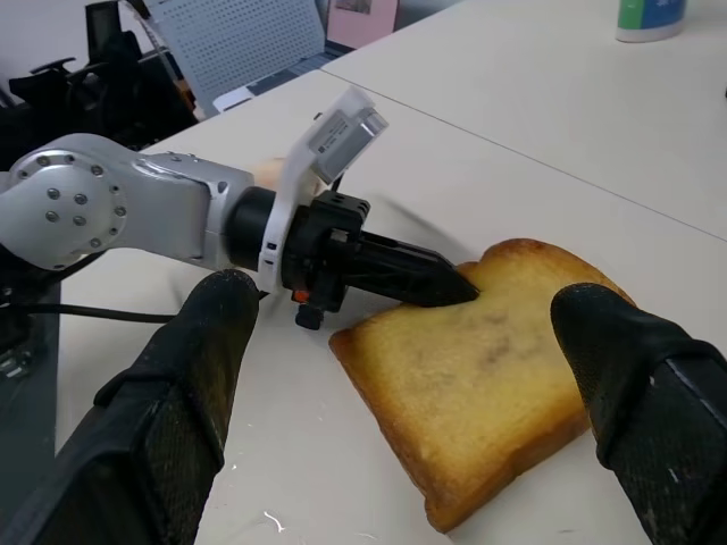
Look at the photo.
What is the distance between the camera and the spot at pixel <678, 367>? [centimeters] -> Looks like 6.4 centimeters.
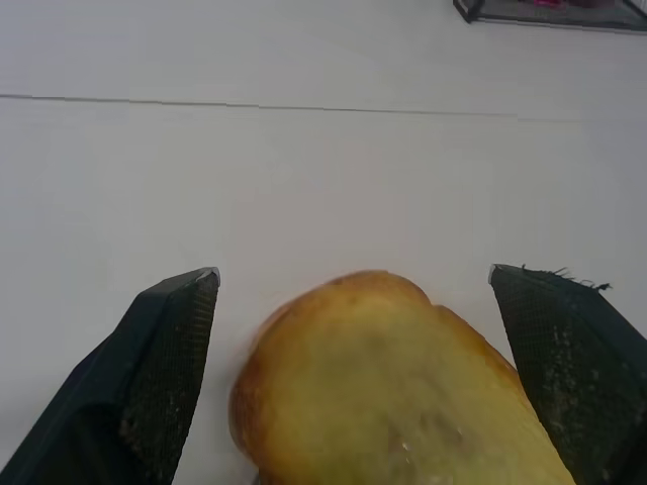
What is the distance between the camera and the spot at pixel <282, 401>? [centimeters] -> Looks like 10.9 centimeters.
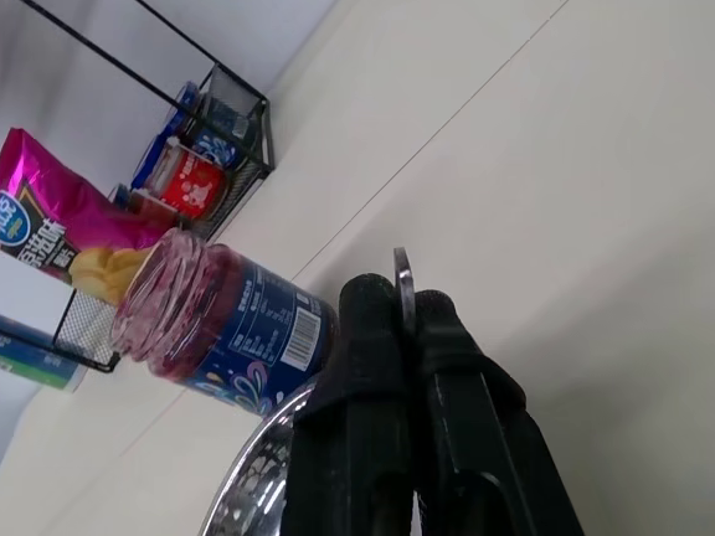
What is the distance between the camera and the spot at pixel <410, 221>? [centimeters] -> Looks like 22.6 centimeters.
